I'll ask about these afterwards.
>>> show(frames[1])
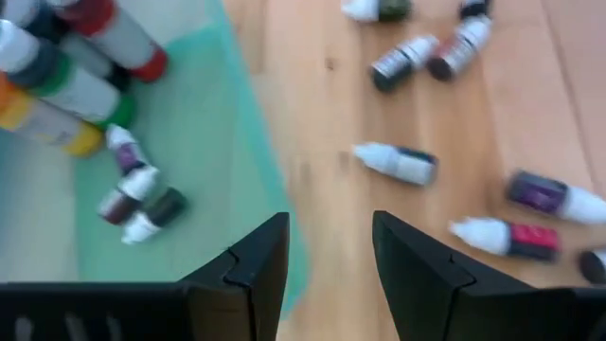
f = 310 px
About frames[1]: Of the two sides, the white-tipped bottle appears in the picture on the right.
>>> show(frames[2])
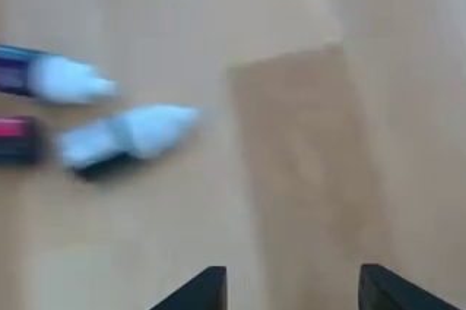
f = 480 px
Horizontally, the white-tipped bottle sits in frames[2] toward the left.
